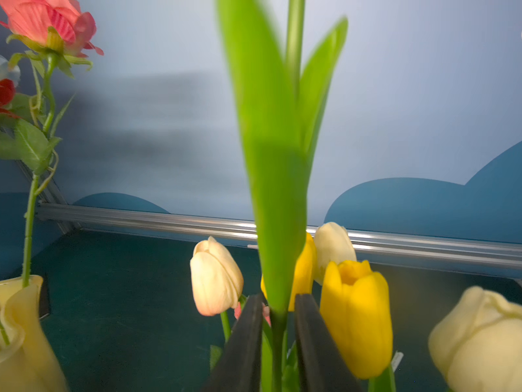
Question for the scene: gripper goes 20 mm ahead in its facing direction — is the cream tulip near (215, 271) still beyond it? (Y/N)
Y

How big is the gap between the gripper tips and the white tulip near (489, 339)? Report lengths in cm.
About 9.0 cm

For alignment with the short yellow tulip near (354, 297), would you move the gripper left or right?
Right

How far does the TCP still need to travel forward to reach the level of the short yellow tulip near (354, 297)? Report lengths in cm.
About 0.6 cm

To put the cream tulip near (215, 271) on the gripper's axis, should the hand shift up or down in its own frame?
Down

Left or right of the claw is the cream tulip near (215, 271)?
Left

